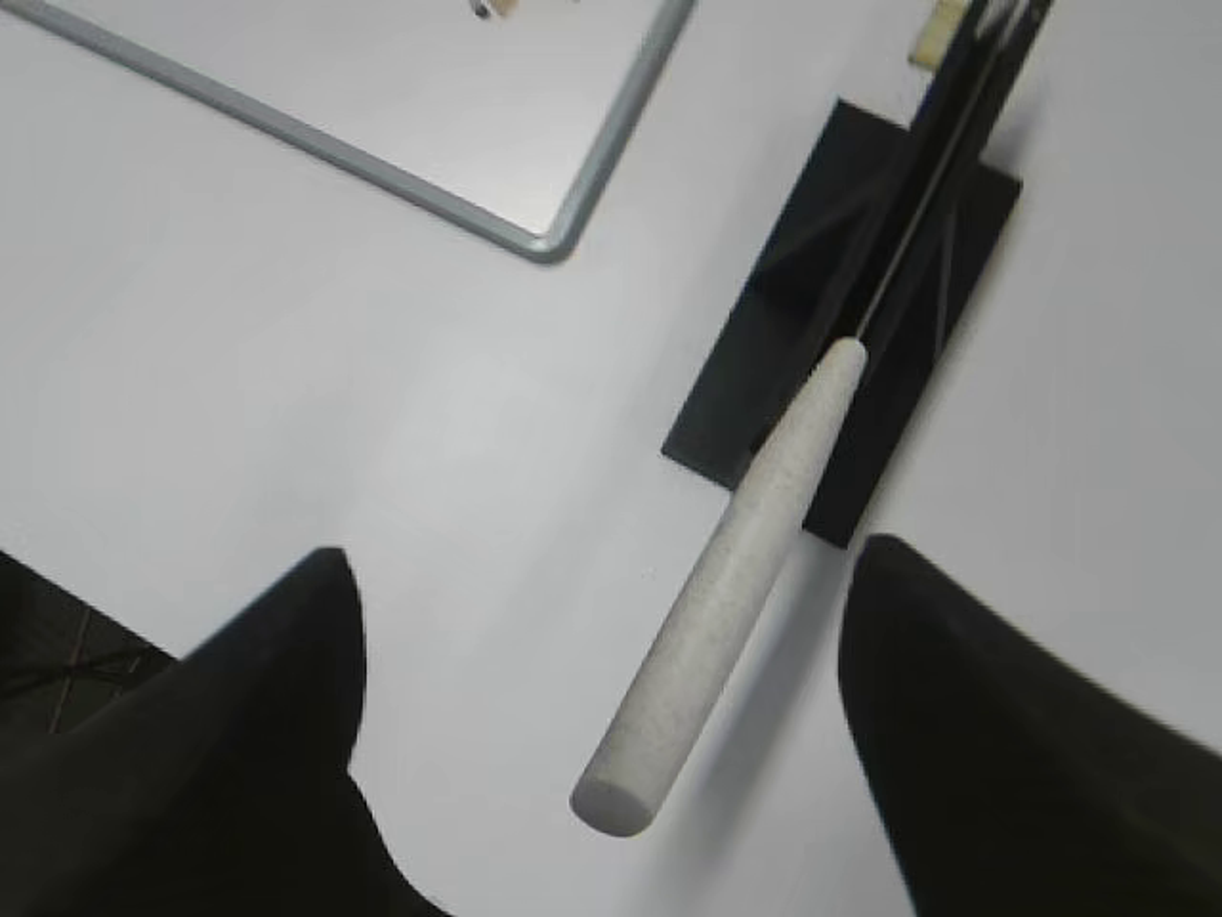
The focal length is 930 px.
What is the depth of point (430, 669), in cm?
36.3
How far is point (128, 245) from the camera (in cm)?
39.5
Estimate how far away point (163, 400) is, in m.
0.386
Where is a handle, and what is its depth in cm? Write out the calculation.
Location: (621, 791)
Edge pixels: (600, 829), (861, 344)
Span in the image = √((861 - 600)² + (829 - 344)²) = 551 px
Physical span ≈ 13.0 cm
Depth = focal length · physical span / span in the image = 930 · 13.0 / 551 = 21.9 cm
